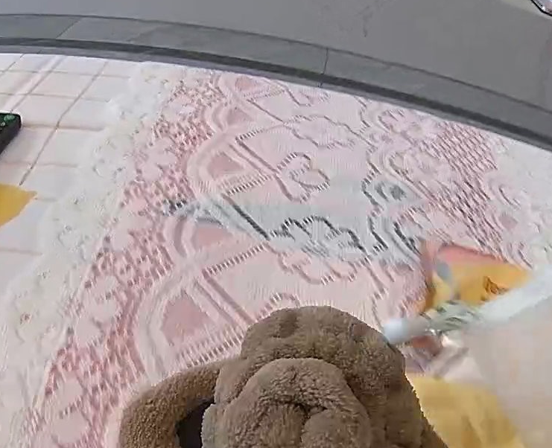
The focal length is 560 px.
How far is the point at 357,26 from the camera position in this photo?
1.55 meters

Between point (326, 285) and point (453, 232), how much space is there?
112 mm

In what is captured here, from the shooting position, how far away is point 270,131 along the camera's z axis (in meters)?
0.43

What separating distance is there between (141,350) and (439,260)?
17.1 centimetres

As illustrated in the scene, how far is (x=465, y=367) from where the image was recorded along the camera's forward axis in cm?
25.8

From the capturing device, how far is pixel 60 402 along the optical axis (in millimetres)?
237

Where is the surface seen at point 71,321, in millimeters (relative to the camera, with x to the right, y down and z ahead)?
(-108, 47, 275)

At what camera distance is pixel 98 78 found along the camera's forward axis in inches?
18.68

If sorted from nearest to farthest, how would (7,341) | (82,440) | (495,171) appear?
(82,440)
(7,341)
(495,171)

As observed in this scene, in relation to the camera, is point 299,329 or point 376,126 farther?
point 376,126

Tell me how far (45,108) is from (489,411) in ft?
1.29

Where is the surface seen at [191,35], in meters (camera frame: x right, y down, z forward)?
(-0.248, -0.558, 1.556)

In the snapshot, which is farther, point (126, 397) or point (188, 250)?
point (188, 250)

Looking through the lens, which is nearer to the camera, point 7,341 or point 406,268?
point 7,341

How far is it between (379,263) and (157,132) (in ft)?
0.63

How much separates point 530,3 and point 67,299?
1661 mm

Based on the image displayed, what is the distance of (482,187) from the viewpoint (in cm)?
42.3

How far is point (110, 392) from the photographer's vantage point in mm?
246

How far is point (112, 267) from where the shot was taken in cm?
30.6

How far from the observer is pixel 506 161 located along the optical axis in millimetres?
468

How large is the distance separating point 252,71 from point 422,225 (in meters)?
1.14

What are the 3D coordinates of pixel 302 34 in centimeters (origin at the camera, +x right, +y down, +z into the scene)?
(7.0, -56.5, 158.5)

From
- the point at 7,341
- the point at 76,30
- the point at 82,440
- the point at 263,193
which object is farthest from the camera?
the point at 76,30
